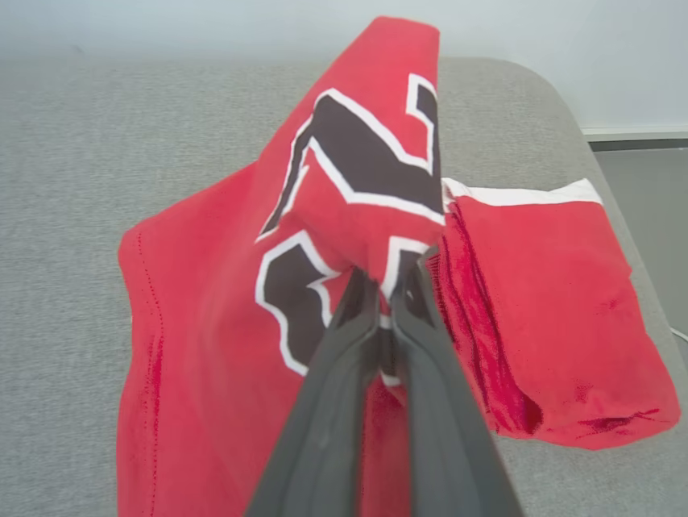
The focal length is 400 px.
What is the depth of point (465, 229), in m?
0.218
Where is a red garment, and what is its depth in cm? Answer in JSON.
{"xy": [565, 373], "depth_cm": 20.4}
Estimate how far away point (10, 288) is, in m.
0.215
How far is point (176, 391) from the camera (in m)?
0.203
